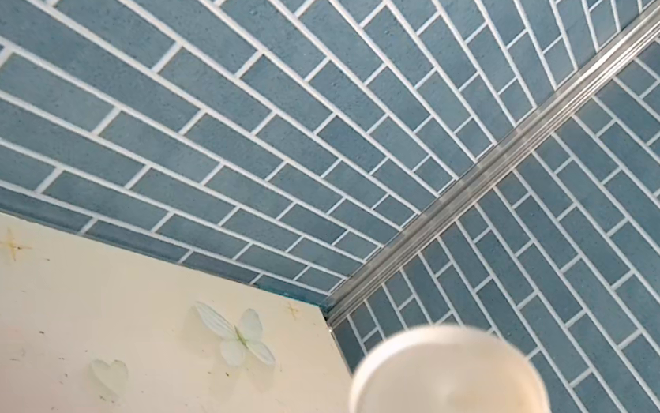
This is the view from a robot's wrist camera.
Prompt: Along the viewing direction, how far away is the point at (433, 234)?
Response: It's about 0.859 metres away.

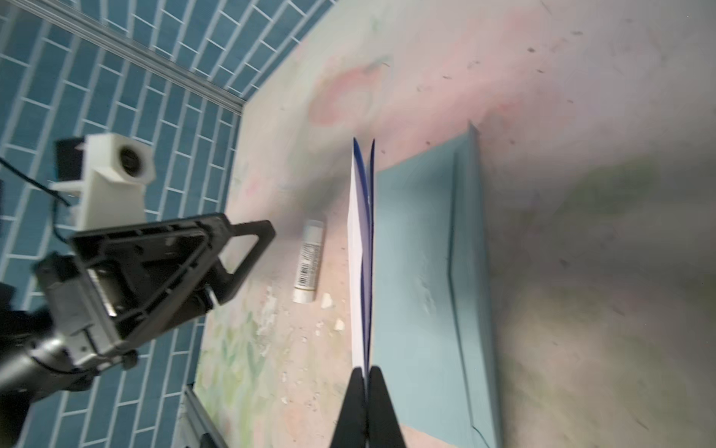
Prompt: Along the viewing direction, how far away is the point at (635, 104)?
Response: It's about 0.144 metres away.

